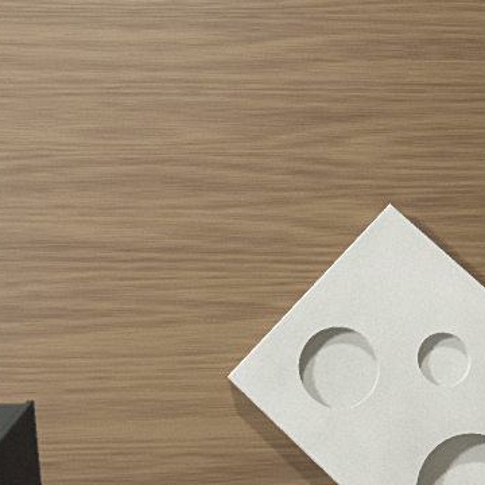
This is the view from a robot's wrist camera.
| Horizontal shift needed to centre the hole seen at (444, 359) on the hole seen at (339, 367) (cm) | 4.2 centimeters |
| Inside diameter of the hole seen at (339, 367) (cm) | 3.2 centimeters |
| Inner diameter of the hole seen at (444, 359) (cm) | 2.2 centimeters |
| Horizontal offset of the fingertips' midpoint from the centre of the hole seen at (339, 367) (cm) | 3.2 centimeters |
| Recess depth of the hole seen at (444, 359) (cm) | 0.4 centimeters |
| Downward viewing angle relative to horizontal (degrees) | 76 degrees |
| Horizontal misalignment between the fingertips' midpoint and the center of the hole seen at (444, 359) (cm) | 7.0 centimeters |
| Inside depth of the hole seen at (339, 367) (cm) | 0.4 centimeters |
